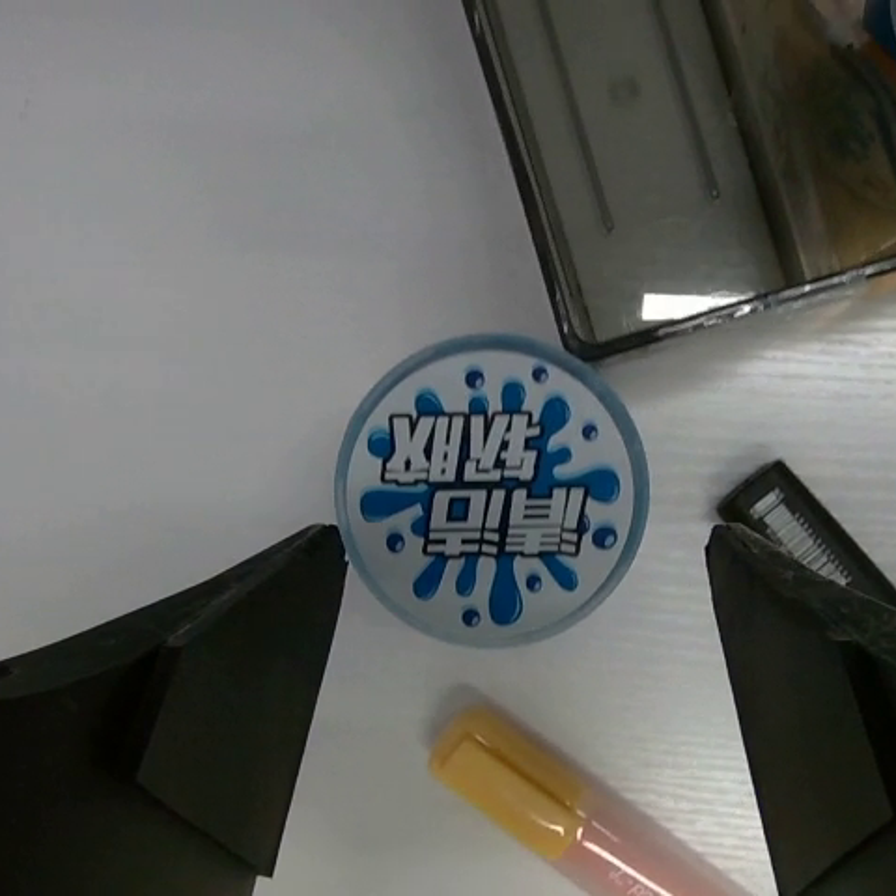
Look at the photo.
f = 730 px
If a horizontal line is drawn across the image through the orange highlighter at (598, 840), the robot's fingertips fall above it.
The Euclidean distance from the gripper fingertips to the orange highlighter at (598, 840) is 11.1 cm.
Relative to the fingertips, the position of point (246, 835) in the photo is lower.
